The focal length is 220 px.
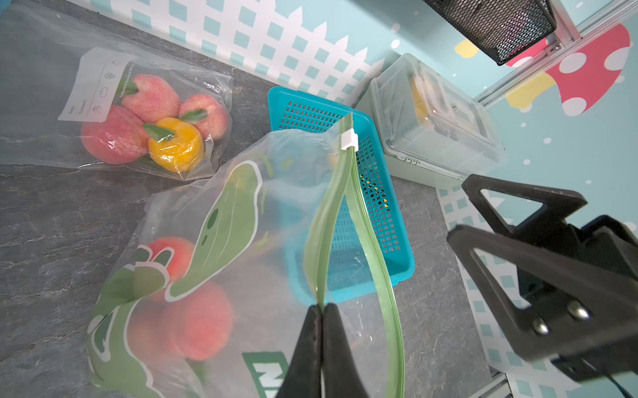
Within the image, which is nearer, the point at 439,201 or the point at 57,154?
the point at 57,154

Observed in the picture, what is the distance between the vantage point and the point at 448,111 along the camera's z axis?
49.7 cm

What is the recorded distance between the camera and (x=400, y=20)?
1.682 ft

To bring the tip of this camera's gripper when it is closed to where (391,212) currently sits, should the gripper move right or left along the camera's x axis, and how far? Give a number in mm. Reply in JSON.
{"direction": "right", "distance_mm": 147}

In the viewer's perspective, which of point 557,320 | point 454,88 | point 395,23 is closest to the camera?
point 557,320

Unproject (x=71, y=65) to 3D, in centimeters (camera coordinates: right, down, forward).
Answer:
(-38.6, -18.4, 34.5)

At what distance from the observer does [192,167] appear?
332mm

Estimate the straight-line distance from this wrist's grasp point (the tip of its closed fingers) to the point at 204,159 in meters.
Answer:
0.324

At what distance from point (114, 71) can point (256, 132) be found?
226 mm

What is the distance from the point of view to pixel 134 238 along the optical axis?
0.302 m

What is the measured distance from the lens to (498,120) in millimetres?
695

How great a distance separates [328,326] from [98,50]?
543 mm

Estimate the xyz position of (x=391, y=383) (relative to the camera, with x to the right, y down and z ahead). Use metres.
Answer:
(0.034, 0.088, 0.110)

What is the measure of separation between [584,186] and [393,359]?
2.395 ft

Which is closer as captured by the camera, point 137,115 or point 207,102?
point 137,115

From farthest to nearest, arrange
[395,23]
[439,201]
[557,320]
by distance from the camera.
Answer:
1. [439,201]
2. [395,23]
3. [557,320]

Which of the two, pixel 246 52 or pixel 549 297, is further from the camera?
pixel 246 52

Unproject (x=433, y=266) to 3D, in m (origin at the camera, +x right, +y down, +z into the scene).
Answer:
(0.305, 0.190, 0.612)

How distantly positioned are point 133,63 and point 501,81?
91.6cm

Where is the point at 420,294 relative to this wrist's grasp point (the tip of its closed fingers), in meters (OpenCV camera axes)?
(0.242, 0.184, 0.453)

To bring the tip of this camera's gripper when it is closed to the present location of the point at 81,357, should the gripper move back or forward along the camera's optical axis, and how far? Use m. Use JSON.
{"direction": "forward", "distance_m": 0.152}

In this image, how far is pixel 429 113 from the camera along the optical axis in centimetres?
46.8

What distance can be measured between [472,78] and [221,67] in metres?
0.713

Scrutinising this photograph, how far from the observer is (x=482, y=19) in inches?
13.60

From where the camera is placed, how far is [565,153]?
56.4cm

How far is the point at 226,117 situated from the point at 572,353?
17.49 inches

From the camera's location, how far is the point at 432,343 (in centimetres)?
51.3
